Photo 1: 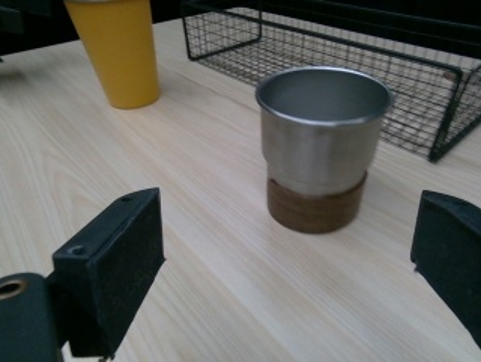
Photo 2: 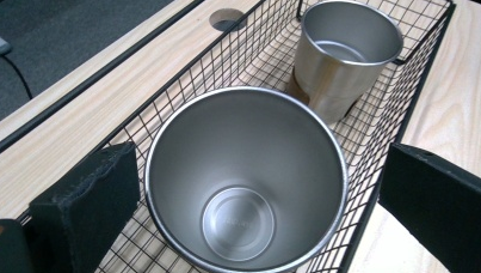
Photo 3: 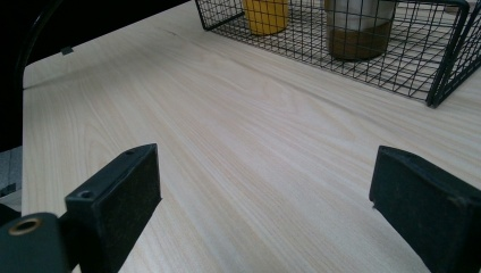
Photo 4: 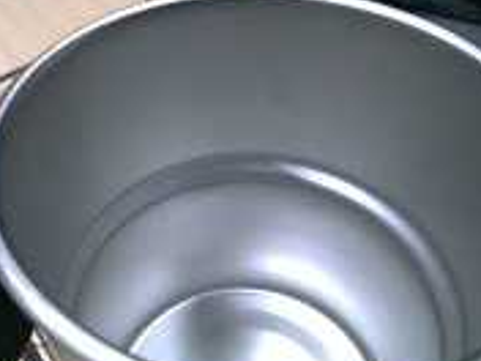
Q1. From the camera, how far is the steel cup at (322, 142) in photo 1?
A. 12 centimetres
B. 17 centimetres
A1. B.

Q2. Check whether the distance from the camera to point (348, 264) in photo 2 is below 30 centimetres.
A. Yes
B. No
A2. A.

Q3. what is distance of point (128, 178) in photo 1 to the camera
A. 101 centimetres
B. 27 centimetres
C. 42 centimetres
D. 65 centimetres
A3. B.

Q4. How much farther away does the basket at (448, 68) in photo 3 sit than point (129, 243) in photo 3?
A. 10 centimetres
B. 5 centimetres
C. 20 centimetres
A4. A.

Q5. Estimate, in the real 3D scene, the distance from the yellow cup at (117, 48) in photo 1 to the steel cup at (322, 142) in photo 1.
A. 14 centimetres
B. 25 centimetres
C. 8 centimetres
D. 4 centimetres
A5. B.

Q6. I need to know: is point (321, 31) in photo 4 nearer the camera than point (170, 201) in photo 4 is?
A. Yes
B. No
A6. A.

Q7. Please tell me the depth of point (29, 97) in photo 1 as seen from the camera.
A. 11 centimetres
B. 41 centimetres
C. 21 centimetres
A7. B.

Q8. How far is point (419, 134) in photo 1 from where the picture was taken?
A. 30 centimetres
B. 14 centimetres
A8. A.

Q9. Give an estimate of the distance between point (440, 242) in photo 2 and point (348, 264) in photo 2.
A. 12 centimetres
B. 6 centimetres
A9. B.

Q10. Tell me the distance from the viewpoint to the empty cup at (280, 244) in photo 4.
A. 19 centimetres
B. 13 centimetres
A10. B.

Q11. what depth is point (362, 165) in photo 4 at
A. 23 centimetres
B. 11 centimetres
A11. B.

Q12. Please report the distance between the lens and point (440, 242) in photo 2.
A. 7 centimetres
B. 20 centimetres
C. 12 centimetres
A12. A.

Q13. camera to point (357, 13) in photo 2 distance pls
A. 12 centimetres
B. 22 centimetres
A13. B.

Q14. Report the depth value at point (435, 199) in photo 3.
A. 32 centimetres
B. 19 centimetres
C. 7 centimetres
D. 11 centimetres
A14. C.

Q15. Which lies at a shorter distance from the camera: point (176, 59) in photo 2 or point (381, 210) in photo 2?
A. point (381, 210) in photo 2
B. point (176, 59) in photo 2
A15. A.

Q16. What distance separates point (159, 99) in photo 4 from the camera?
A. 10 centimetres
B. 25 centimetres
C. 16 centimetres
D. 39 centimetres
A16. A.

